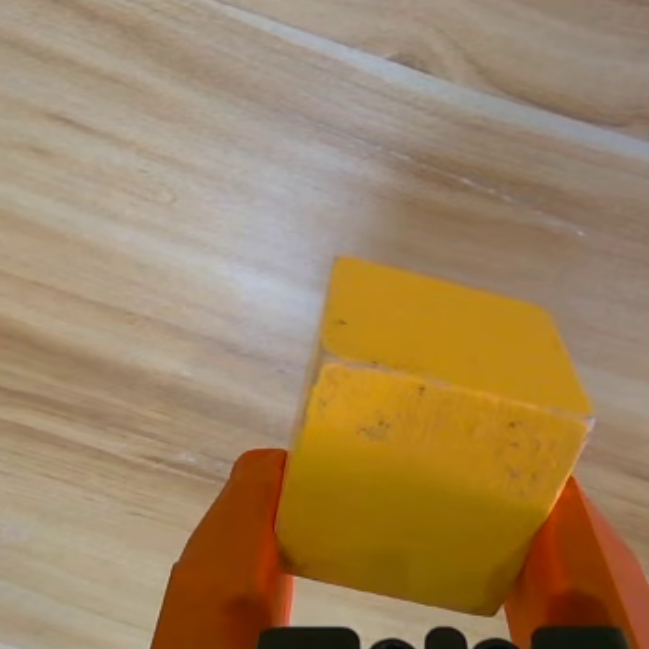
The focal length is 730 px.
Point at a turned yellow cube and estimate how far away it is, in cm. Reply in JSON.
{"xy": [444, 423], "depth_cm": 10.6}
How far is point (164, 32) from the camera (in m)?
0.16
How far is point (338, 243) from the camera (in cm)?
18.1
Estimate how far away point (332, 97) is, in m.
0.17
